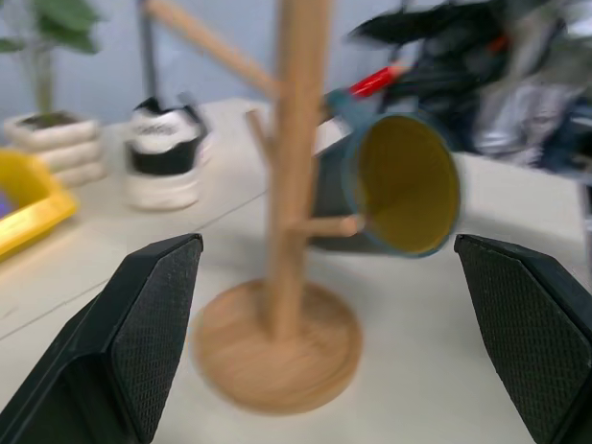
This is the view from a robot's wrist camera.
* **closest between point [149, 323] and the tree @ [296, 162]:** Point [149, 323]
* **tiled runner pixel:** Can't see any tiled runner
